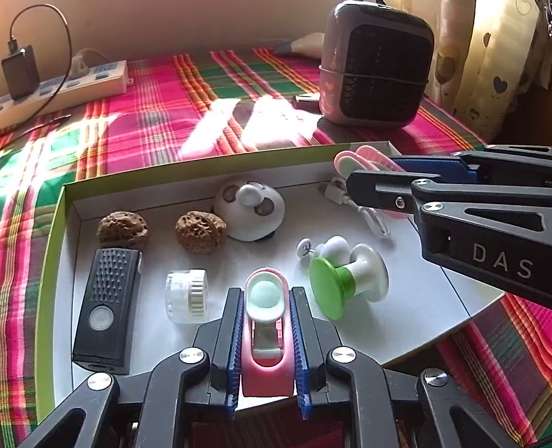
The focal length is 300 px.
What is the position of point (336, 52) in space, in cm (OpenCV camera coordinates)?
(5.7, -15.6, 24.2)

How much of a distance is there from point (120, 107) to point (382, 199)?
307mm

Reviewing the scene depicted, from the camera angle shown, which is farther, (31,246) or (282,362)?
(31,246)

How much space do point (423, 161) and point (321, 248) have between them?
2.92 inches

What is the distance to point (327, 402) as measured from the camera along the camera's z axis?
67 millimetres

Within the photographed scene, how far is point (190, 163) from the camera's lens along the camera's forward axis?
183mm

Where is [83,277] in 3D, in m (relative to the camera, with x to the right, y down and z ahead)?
(-0.116, 0.033, 0.155)

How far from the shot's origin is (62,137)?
0.825ft

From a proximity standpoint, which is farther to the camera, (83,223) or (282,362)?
(83,223)

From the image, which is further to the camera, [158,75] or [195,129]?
[158,75]

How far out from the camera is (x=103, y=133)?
10.10 inches

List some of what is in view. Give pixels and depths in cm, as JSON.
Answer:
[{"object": "box", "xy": [56, 229], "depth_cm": 13.9}, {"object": "pink clip", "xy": [266, 342], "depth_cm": 10.0}, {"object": "plaid cloth", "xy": [166, 102], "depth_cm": 31.1}, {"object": "white round gadget", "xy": [249, 209], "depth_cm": 18.2}]

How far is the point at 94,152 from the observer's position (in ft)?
0.774

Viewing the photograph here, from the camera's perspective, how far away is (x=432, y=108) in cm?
39.4

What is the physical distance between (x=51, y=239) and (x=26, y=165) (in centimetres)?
16.4

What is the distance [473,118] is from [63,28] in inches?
41.11

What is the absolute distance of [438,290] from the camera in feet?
0.580

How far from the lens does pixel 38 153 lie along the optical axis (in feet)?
0.758
